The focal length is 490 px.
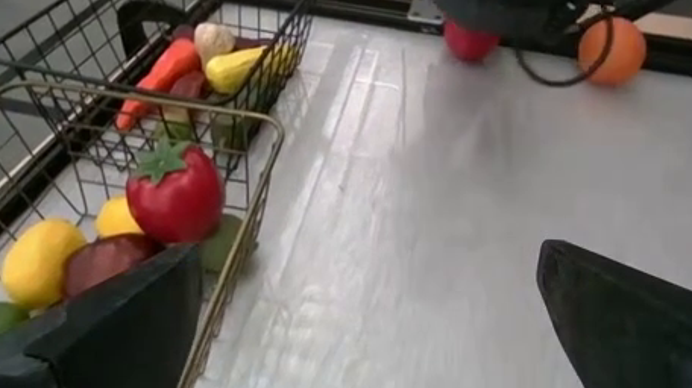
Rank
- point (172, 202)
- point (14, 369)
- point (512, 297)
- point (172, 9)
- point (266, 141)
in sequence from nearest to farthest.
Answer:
point (14, 369)
point (172, 202)
point (512, 297)
point (266, 141)
point (172, 9)

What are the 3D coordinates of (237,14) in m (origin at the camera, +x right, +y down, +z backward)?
(-0.159, -0.263, -0.704)

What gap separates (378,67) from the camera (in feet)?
2.057

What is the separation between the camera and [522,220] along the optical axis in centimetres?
45.9

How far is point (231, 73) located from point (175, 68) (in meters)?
0.062

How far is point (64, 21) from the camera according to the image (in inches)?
93.52

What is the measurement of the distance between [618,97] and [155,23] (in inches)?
23.72

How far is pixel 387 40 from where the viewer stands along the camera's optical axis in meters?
0.673

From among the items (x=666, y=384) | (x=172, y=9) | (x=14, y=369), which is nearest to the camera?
(x=14, y=369)

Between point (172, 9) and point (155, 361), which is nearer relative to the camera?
point (155, 361)

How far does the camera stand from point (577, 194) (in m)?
0.486

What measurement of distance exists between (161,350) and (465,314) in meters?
0.333

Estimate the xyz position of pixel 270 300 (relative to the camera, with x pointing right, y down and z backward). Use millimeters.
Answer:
(-59, 83, -383)

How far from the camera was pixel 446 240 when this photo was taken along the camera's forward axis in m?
0.438

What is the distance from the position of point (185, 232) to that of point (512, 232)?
28.2cm

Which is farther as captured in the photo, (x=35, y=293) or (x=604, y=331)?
(x=35, y=293)

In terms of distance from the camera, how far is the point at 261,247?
0.418m

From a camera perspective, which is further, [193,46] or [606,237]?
[193,46]

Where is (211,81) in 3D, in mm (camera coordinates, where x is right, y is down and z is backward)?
(-149, -125, -535)

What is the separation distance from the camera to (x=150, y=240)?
342mm

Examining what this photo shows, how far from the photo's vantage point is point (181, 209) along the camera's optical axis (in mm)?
329

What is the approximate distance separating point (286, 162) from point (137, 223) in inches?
7.29

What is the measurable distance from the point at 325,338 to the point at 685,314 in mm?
313
